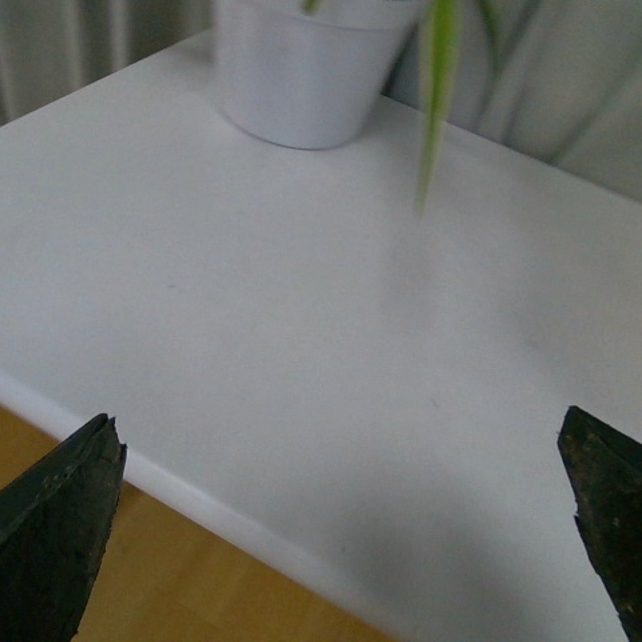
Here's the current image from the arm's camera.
**is it lined up with the white pot at pixel [304, 67] within 1.6 cm or not**
no

**What's the remaining forward stroke to the white pot at pixel [304, 67]? (Unit: centimeters)**
approx. 37.3 cm

